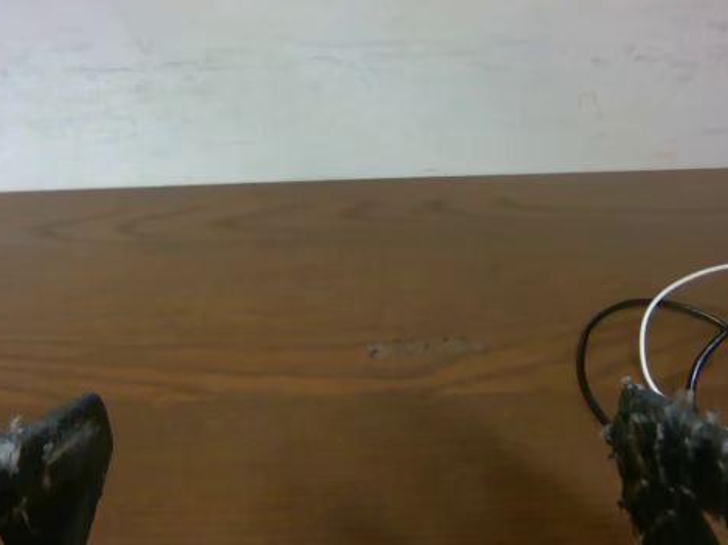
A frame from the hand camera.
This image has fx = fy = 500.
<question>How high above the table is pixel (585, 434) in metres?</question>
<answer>0.000</answer>
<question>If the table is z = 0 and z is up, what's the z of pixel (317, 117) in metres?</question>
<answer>0.076</answer>
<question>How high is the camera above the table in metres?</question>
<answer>0.245</answer>
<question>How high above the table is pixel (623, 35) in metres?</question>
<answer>0.151</answer>
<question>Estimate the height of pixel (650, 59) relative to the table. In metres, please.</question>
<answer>0.127</answer>
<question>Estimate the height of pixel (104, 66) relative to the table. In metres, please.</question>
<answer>0.140</answer>
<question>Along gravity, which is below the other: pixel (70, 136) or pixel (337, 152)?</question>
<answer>pixel (337, 152)</answer>
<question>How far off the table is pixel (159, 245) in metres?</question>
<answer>0.000</answer>
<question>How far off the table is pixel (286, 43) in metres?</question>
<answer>0.155</answer>
